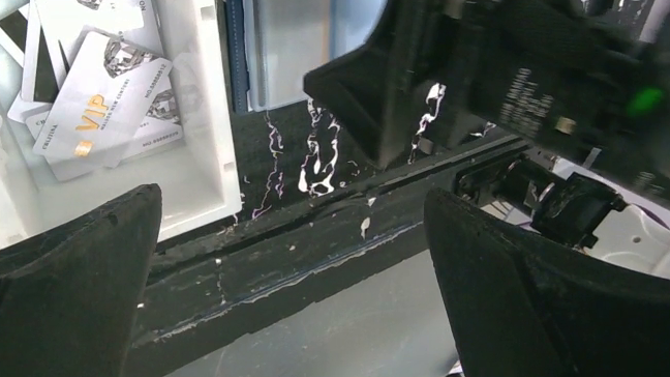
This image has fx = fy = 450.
(1) Suppose a fan blew on the thin credit card at column 109, row 93 from the side that faces the centre of the picture. Which way would it get pushed, right or left?
(A) left (B) right
Solution: (A)
(2) To shove the thin credit card at column 109, row 93 toward the middle of the image, which side of it do you press on, left or right?
(A) left (B) right
Solution: (A)
